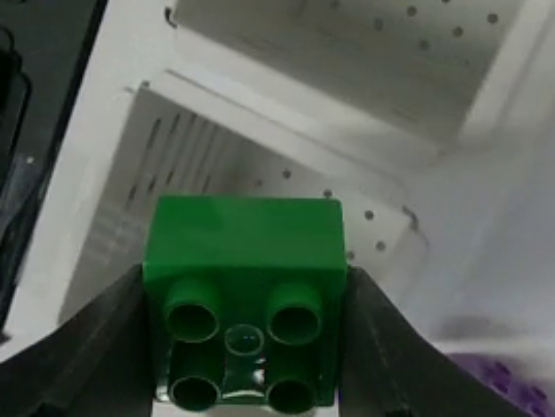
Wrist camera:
How much farther than the spot at pixel column 108, row 104 is the spot at pixel column 426, row 95 from the camera, in millimetres?
roughly 37 mm
quick q: the spot at pixel column 44, row 376 farther from cam than the spot at pixel column 161, row 358?
no
Answer this for the image: the spot at pixel column 182, row 184 closer to the camera than the spot at pixel column 151, row 79?
no
Let me know the depth of the spot at pixel column 446, row 71. [millimetres]
roughly 277 mm
For the log: distance between the spot at pixel column 426, row 95 and the spot at pixel column 446, row 71, in millimetres?
roughly 42 mm
